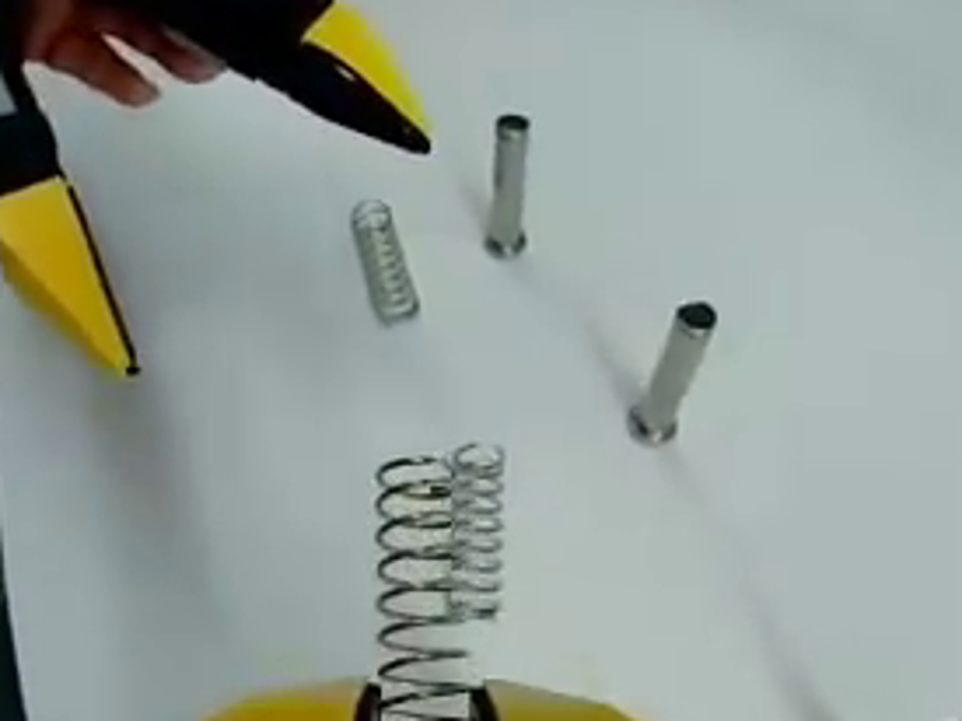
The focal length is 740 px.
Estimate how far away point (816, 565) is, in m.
0.207
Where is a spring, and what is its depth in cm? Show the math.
Pixel: (442, 509)
Endpoints: (379, 593), (498, 593)
Apparent size = 498 − 379 = 119 px
Real size ≈ 3.5 cm
Distance from the camera = focal length × real size / apparent size = 740 × 3.5 / 119 = 21.8 cm
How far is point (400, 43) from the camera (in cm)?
40.4
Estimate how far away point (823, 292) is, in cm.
27.9
